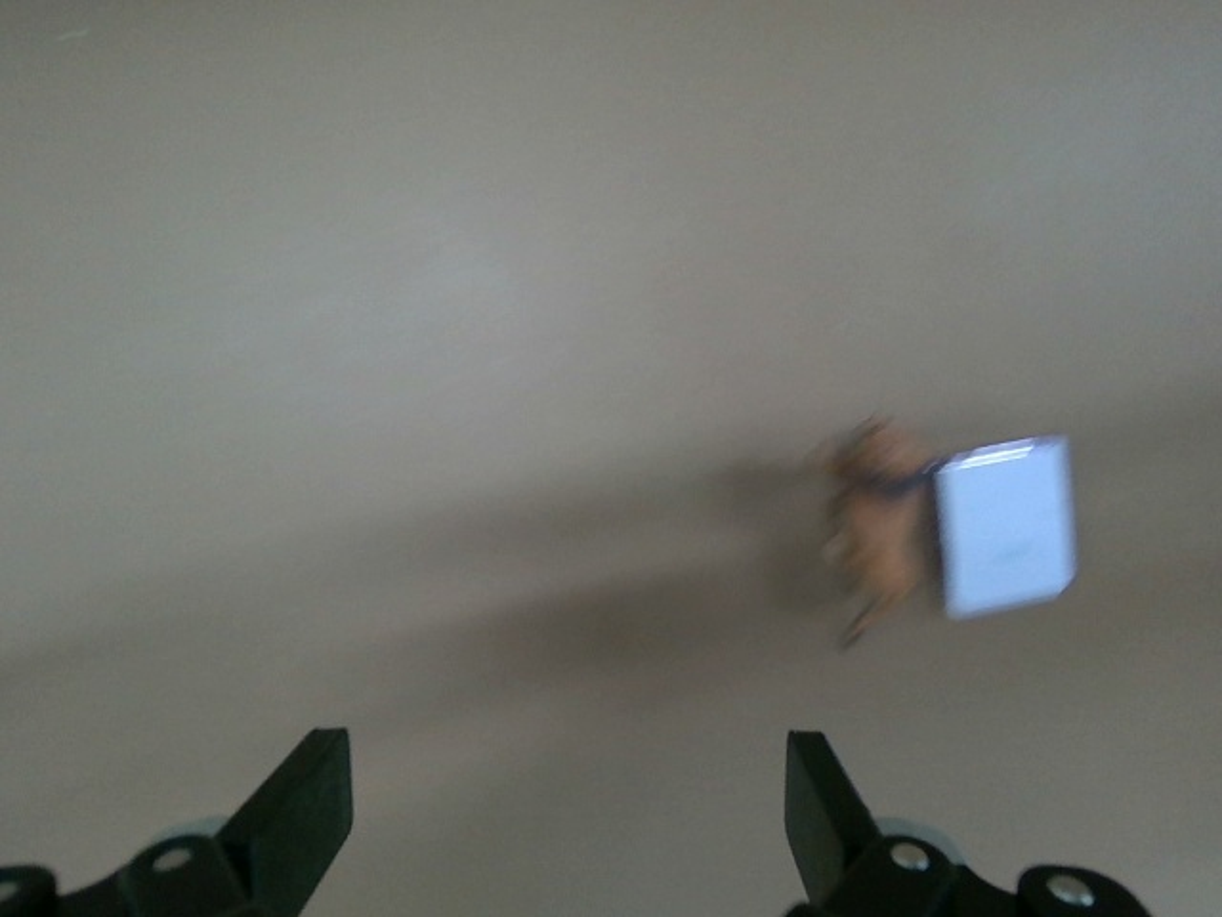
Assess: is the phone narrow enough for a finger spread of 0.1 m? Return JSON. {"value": true}
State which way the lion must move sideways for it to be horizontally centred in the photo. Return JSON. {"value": "left"}
